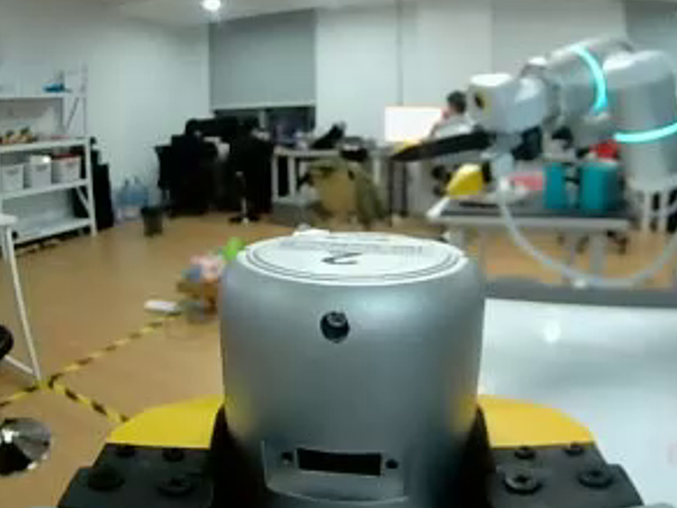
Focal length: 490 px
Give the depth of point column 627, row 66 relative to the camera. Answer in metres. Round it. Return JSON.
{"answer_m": 0.5}

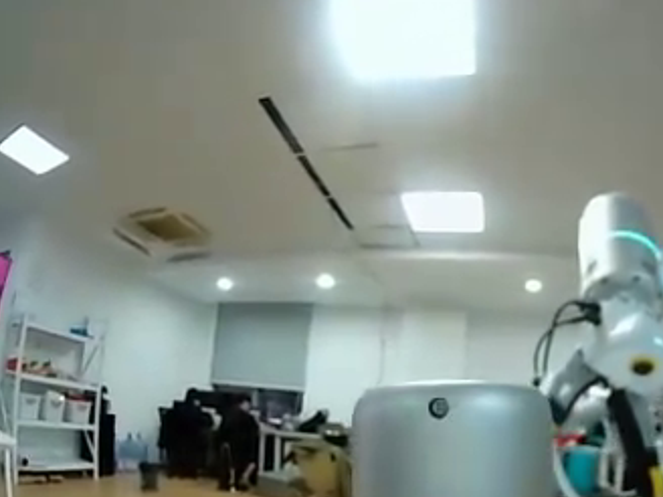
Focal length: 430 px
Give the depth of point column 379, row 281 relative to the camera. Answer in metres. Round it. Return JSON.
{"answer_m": 4.8}

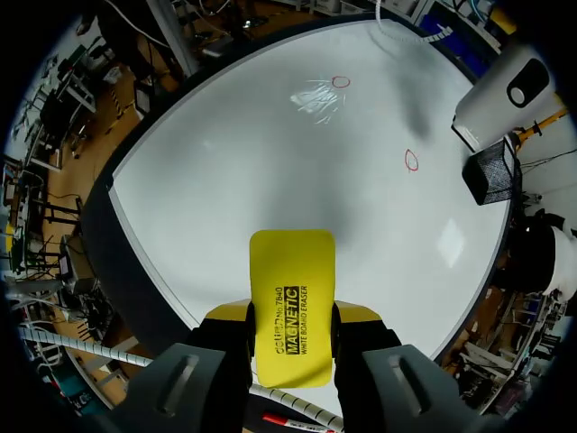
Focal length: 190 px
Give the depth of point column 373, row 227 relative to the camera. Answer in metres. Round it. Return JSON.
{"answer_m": 0.2}

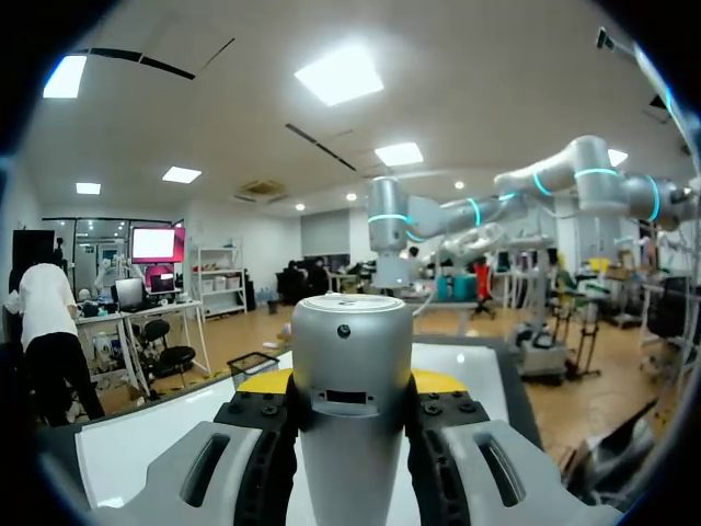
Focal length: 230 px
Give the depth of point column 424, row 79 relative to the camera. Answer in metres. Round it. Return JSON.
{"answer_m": 1.5}

